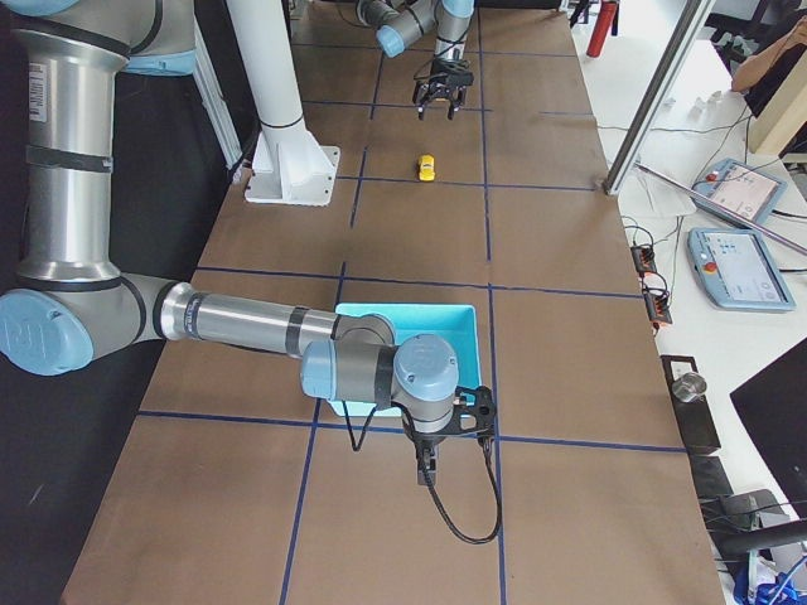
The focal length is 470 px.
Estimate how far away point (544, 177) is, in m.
1.495
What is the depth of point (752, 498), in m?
1.018
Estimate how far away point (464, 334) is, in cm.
115.2
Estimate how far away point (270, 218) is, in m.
1.385
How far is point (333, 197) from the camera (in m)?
1.424
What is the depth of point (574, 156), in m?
1.551
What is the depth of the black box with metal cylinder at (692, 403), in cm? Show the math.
Endpoints: (680, 356), (704, 450)
True size: about 22.7 cm
Size in pixels = sqrt((704 - 680)^2 + (450 - 356)^2) = 97 px
Depth = focal length * true size / size in pixels = 470 * 22.7 / 97 = 110.0 cm
